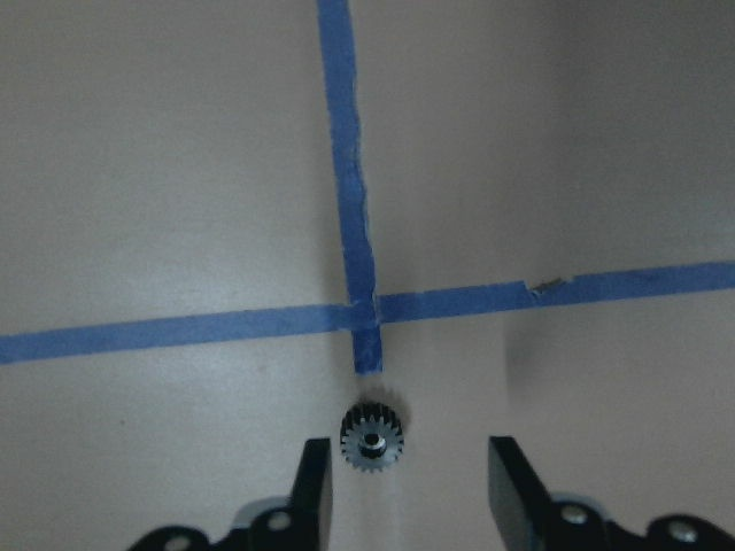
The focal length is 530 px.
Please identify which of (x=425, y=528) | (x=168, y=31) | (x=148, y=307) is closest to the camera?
(x=168, y=31)

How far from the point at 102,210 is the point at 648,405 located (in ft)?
0.65

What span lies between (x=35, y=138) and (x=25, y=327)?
6.3cm

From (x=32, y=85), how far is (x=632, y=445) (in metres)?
0.23

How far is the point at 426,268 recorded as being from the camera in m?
0.18

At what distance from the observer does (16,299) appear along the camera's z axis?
0.579 ft

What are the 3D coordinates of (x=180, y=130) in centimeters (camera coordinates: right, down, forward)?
(-5.8, -4.5, 16.5)

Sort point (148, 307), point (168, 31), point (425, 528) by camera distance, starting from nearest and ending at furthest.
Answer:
point (168, 31) → point (148, 307) → point (425, 528)

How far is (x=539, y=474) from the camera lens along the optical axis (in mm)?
198

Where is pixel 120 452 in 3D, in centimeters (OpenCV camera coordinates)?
(-9.0, 6.4, 19.1)

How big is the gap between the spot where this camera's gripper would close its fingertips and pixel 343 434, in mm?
32

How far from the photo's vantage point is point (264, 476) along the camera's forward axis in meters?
0.20

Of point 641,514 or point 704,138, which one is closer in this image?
point 704,138

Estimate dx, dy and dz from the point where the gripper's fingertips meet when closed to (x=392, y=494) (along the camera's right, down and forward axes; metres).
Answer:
(-0.004, 0.024, 0.038)

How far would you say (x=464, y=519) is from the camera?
0.20 metres

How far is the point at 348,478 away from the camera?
19.6 centimetres

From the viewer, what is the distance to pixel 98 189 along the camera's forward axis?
0.17 meters

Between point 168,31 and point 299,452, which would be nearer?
point 168,31

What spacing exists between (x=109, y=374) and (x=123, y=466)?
0.118 feet

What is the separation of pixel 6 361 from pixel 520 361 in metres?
0.18

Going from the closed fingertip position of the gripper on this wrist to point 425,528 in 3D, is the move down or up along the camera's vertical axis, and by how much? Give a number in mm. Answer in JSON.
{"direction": "down", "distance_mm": 38}

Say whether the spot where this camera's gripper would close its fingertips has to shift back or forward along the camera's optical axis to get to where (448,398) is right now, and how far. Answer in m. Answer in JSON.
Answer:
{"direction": "forward", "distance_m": 0.029}

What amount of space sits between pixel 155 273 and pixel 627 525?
197 millimetres

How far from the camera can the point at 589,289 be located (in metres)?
0.18

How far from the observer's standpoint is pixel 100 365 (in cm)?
18.3

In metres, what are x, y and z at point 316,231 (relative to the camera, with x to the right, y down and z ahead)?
(-0.017, -0.014, 0.174)

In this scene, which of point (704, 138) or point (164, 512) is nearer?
point (704, 138)
